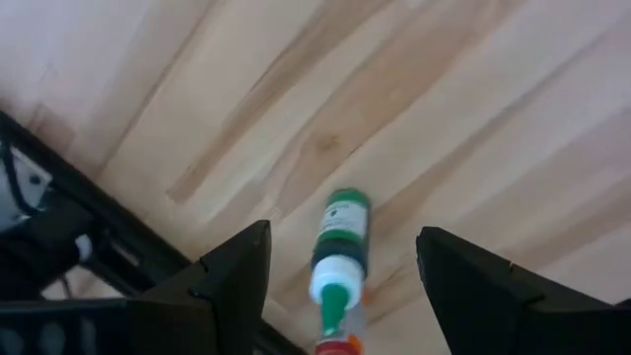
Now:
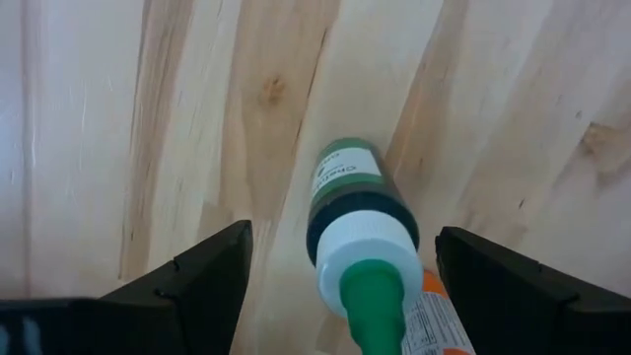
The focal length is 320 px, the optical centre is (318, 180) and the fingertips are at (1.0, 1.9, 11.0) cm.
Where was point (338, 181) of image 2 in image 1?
[340, 232]
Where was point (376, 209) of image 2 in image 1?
[350, 256]
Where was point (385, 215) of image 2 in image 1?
[353, 261]
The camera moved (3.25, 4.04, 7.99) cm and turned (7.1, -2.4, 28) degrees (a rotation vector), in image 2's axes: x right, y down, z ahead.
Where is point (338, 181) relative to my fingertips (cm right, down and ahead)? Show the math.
In image 1: (340, 232)
Lens distortion: small
With the camera's turn undone = (340, 232) rotated by (-7.1, 2.4, -28) degrees = (386, 252)
Disparity in y = 252 − 181 = 71 px
Pixels from centre = 252 − 180 = 72 px
Depth = (focal length × move down − pixels from centre × move ahead) ÷ disparity = (320 × 4.04 − 72 × 7.99) ÷ 71 = (1292.8 − 575.28) ÷ 71 = 717.52 ÷ 71 = 10.1 cm
Right of the camera = (x − centre x) × depth ÷ focal length = (338 − 318) × 10.1 ÷ 320 = 0.6 cm
Down from the camera = (y − centre y) × depth ÷ focal length = (181 − 180) × 10.1 ÷ 320 = 0.0 cm
From the fingertips = (right, down, depth) − fingertips = (0.6, 0.0, 10.1) − (1.0, 1.9, 11.0) = (-0.4, -1.9, -0.9) cm
If I closed now, would that point be between the fingertips? no
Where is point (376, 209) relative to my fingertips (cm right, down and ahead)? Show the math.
In image 1: (350, 256)
Lens distortion: small
With the camera's turn undone = (350, 256) rotated by (-7.1, 2.4, -28) degrees = (408, 270)
Disparity in y = 270 − 209 = 61 px
Pixels from centre = 270 − 180 = 90 px
Depth = (focal length × move down − pixels from centre × move ahead) ÷ disparity = (320 × 4.04 − 90 × 7.99) ÷ 61 = (1292.8 − 719.1) ÷ 61 = 573.7 ÷ 61 = 9.4 cm
Right of the camera = (x − centre x) × depth ÷ focal length = (376 − 318) × 9.4 ÷ 320 = 1.7 cm
Down from the camera = (y − centre y) × depth ÷ focal length = (209 − 180) × 9.4 ÷ 320 = 0.9 cm
From the fingertips = (right, down, depth) − fingertips = (1.7, 0.9, 9.4) − (1.0, 1.9, 11.0) = (0.7, -1.0, -1.6) cm
If I closed now, would that point be between the fingertips? maybe
